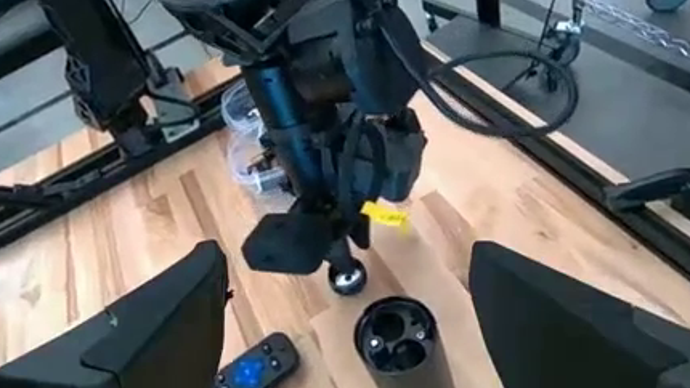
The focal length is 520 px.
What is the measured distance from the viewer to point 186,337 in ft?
0.245

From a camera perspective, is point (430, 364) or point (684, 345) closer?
point (684, 345)

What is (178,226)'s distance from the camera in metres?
0.602

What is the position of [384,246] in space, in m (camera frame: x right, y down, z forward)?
(0.037, 0.050, 0.510)

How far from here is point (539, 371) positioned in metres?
0.085

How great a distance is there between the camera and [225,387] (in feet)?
1.407

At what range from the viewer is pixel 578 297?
8.1 cm

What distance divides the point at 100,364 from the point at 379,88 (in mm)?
273

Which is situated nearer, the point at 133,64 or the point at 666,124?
the point at 133,64

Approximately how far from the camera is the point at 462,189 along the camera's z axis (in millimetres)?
530

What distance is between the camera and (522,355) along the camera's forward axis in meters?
0.090

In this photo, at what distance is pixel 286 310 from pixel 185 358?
0.427 meters

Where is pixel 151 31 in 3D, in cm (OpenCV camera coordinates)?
(-104.2, -87.7, 269.0)

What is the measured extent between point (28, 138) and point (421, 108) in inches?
90.74

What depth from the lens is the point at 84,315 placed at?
21.64 inches

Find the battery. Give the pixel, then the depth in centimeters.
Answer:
[347,278], 47.4 centimeters

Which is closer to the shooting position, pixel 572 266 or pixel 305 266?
pixel 305 266

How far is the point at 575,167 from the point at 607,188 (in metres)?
0.042
